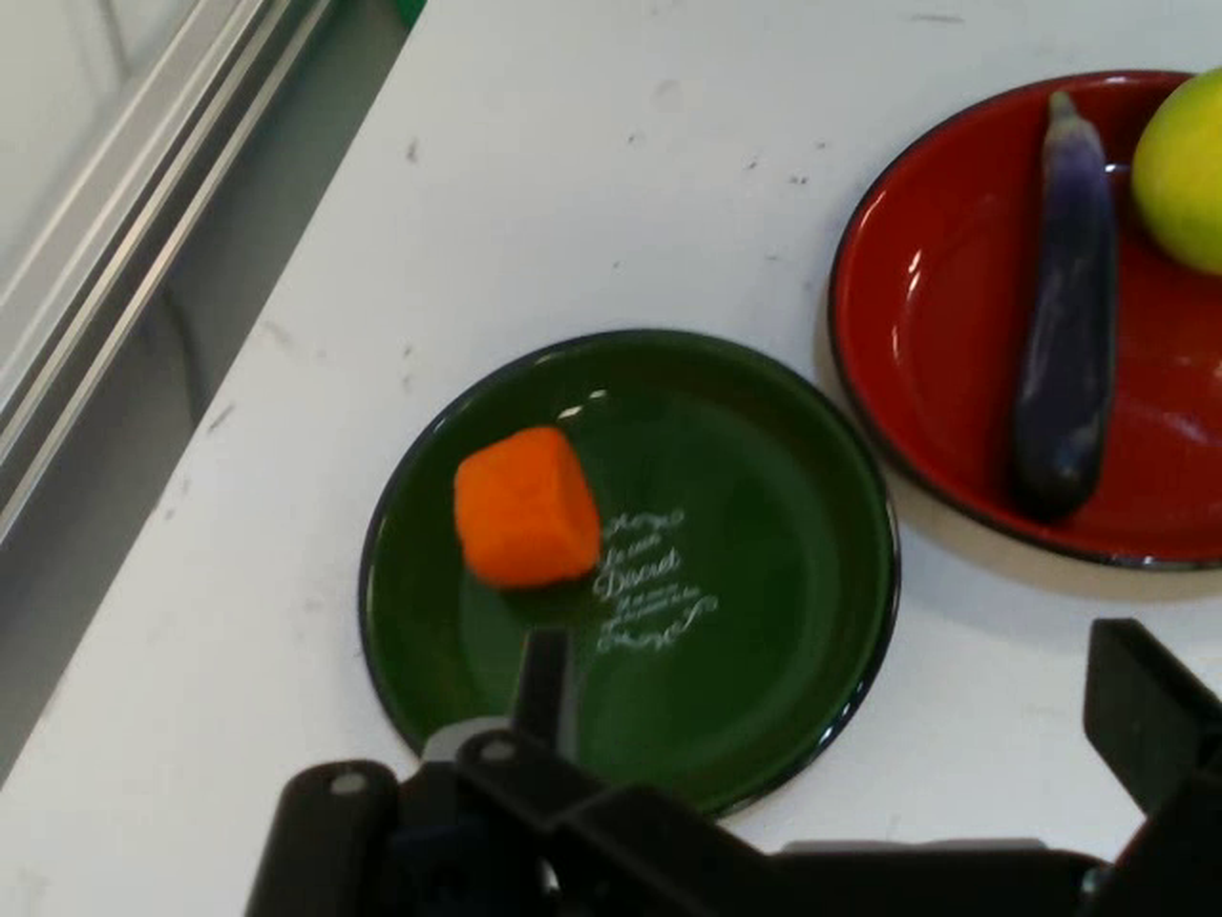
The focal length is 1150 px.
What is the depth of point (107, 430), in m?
0.78
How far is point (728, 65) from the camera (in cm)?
63.3
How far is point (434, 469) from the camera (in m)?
0.52
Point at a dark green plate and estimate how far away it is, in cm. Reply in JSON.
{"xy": [764, 554], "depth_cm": 48.8}
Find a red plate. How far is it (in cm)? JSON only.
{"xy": [936, 249], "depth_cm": 54.1}
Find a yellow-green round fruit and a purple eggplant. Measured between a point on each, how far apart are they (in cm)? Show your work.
Yellow-green round fruit: pixel (1184, 134), depth: about 47.0 cm
Purple eggplant: pixel (1066, 325), depth: about 47.0 cm
Offset across the image: about 9.0 cm
Depth offset = 47.0 - 47.0 = 0.0 cm
Total distance = sqrt(offset across the image^2 + depth offset^2) = sqrt(9.0^2 + 0.0^2) = 9.0 cm
